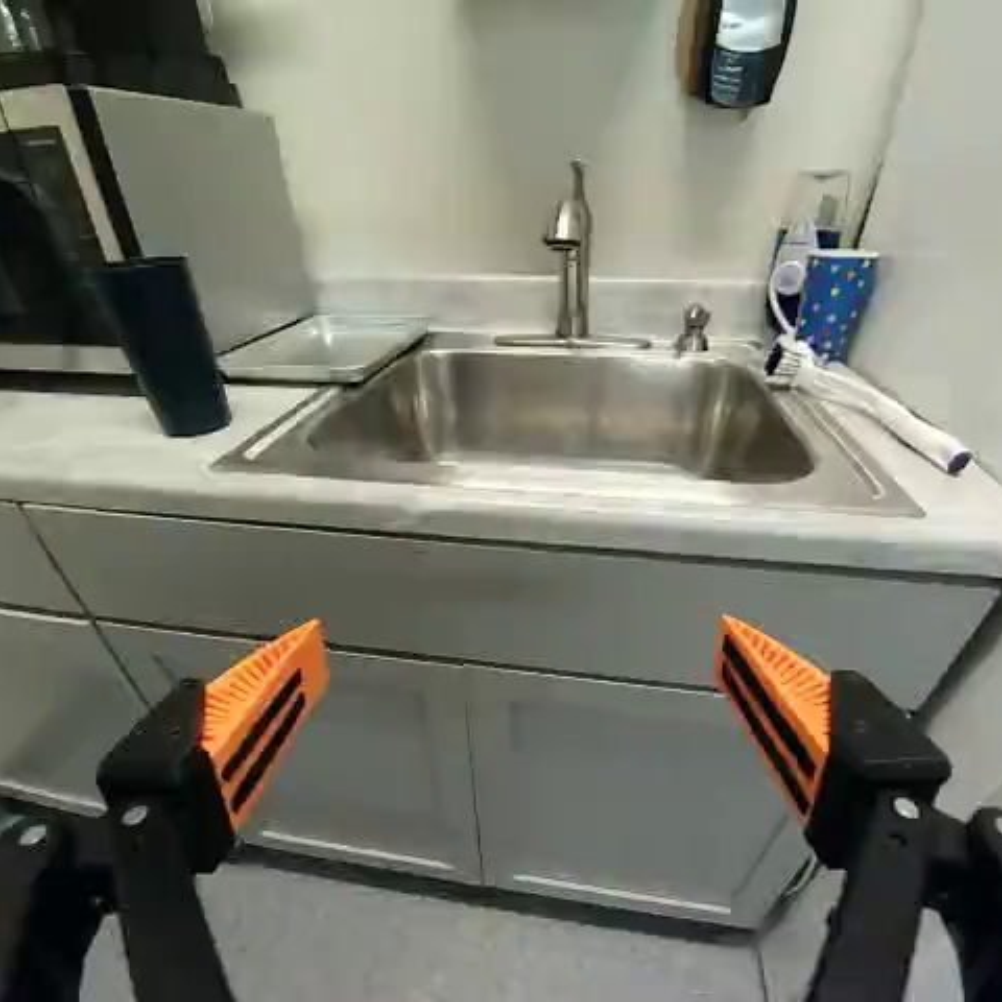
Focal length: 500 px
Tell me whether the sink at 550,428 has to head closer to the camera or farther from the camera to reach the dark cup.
closer
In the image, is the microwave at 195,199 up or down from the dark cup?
up
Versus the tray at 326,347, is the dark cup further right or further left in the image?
left
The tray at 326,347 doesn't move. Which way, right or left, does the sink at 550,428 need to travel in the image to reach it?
left
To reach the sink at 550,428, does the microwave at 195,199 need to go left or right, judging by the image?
right
